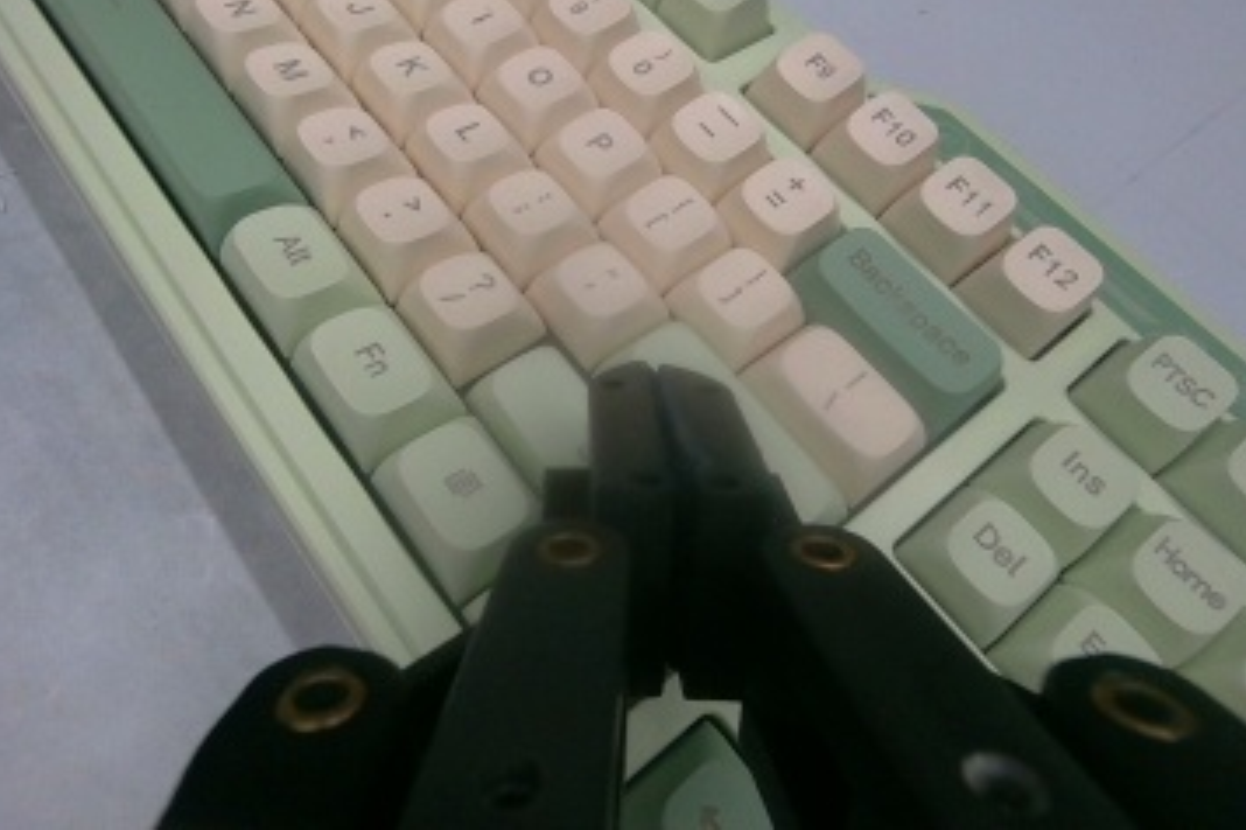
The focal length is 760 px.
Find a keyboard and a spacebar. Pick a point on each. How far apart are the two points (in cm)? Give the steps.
Keyboard: pixel (449, 197), depth ~ 13.1 cm
Spacebar: pixel (211, 162), depth ~ 12.4 cm
Offset in the image plane ~ 3.8 cm
Depth offset = 13.1 - 12.4 = 0.7 cm
Straight-line distance = sqrt(offset in the image plane**2 + depth offset**2) = sqrt(3.8**2 + 0.7**2) = 3.9 cm
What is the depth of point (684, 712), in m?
0.086
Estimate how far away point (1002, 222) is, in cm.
13.2
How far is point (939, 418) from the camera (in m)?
0.122
